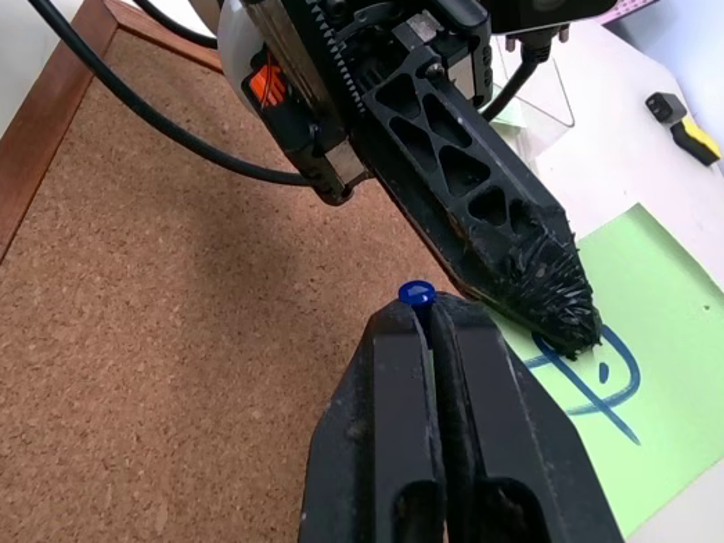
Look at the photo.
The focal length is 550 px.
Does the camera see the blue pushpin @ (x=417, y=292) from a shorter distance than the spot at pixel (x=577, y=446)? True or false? false
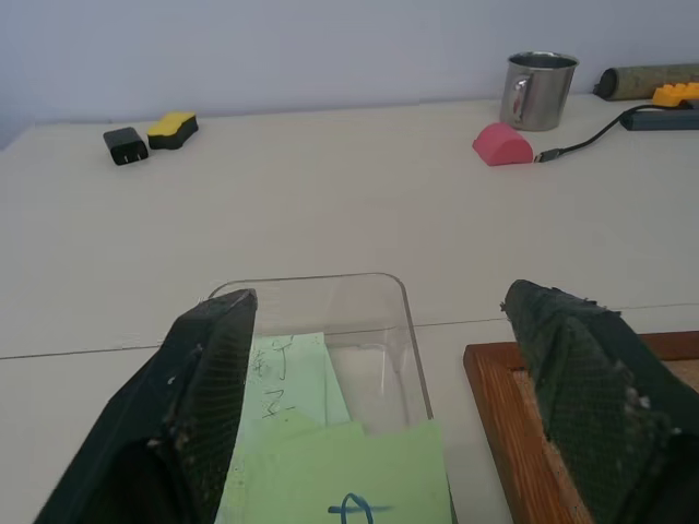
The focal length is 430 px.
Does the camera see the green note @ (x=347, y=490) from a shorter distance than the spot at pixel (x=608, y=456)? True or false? false
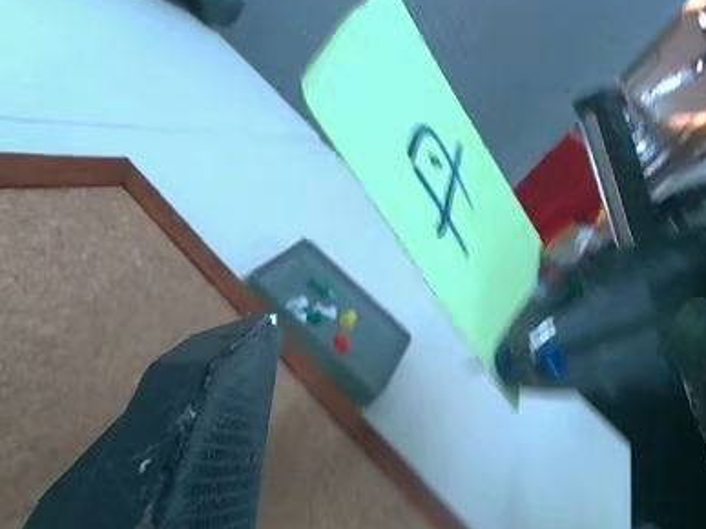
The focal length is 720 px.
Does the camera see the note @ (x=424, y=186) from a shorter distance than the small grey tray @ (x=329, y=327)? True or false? true
